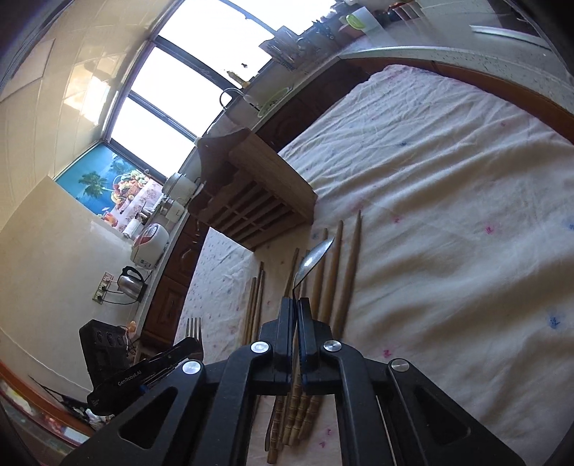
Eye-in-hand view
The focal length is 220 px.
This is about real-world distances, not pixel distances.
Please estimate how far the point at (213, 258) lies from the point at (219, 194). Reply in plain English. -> Around 29.8 centimeters, point to point.
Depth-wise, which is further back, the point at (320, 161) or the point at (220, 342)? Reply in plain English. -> The more distant is the point at (320, 161).
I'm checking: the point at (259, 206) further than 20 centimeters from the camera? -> yes
